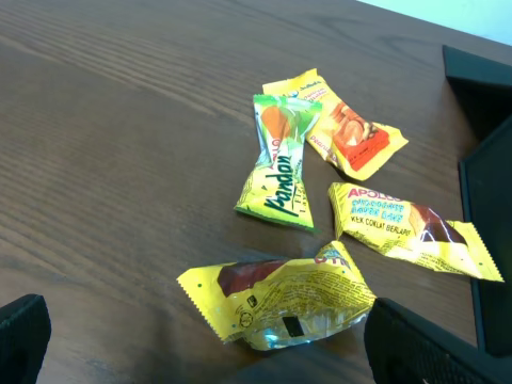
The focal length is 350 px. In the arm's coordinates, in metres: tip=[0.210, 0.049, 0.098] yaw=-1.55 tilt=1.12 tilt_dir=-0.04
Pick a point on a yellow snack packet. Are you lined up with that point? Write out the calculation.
Yellow snack packet: at (280, 303)
Spot straight below the gripper: (174, 383)
Gap right in the image ≈ 0.051 m
Gap up in the image ≈ 0.034 m
Image right, in the arm's axes = (cos(yaw), sin(yaw)) = (cos(-1.55), sin(-1.55)) = (0.021, -1.000)
Image up, in the arm's axes = (-sin(yaw), cos(yaw)) = (1.000, 0.021)
Move = gap right × image right + gap up × image up = 0.051 × (0.021, -1.000) + 0.034 × (1.000, 0.021) = (0.035, -0.050) m
Goal = tip + move = (0.210, 0.049) + (0.035, -0.050) = (0.245, -0.001) m
Distance to move = √(0.035² + (-0.050)²) = 0.061 m
Lined up (within 0.02 m)? 0.061 ≥ 0.02, so no
